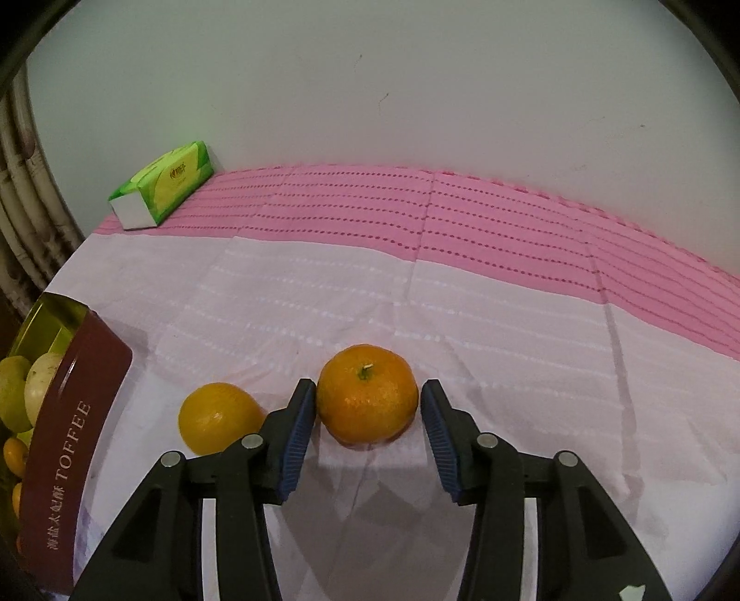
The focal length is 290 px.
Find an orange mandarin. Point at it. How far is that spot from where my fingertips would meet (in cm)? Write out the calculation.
Where the fingertips would meet: at (370, 393), depth ≈ 12.9 cm
Orange mandarin: at (367, 400), depth ≈ 9.4 cm
Ahead = object depth − fingertip depth = 9.4 − 12.9 = -3.5 cm
Right of the fingertips ≈ -0.1 cm
Down from the fingertips ≈ -0.7 cm
Total distance = √(ahead² + right² + down²) = √((-3.5)² + (-0.1)² + (-0.7)²) = 3.6 cm
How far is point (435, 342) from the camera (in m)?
0.141
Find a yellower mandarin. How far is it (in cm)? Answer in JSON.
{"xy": [216, 415], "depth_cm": 9.2}
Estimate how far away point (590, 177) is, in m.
0.199
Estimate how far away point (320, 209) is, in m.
0.230
